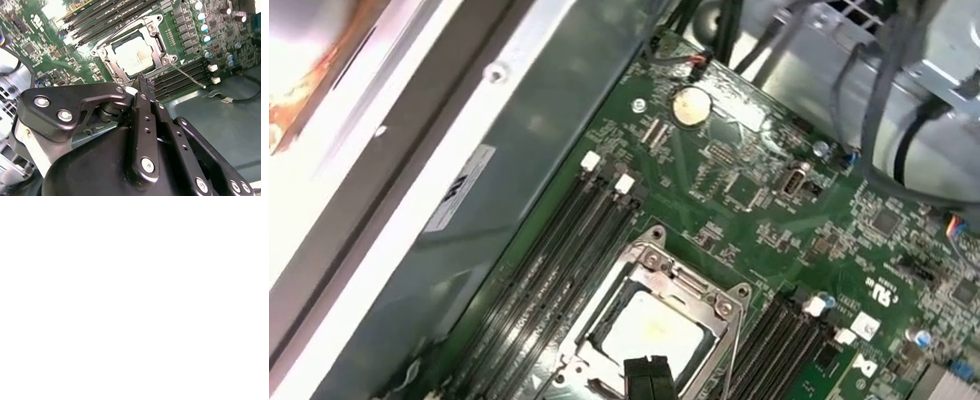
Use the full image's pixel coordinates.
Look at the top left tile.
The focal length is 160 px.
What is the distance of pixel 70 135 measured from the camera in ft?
0.239

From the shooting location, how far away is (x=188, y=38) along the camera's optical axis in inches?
8.08

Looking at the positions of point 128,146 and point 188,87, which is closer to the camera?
point 128,146

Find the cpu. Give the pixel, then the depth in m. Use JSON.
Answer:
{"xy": [133, 56], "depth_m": 0.212}

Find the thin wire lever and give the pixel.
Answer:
[187,76]

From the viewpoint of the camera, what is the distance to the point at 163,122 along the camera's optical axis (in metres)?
0.100

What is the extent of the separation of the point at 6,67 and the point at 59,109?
0.748 ft

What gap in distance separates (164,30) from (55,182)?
0.199 m

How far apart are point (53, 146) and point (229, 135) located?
17.2cm

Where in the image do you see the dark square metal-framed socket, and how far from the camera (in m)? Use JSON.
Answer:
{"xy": [156, 40], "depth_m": 0.205}

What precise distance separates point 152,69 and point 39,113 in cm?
17.8

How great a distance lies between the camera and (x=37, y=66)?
0.228m

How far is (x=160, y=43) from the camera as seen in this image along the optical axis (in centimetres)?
20.7

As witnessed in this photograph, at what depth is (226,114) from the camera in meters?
0.192

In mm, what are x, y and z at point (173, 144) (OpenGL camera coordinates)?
(22, -24, -83)

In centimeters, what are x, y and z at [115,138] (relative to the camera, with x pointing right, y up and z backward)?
(-0.7, -2.0, -7.8)

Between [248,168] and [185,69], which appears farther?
[185,69]

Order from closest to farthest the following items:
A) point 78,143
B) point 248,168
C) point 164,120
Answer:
point 164,120 < point 248,168 < point 78,143

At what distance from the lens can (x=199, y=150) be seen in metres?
0.097

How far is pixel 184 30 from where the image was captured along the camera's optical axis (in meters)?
0.196
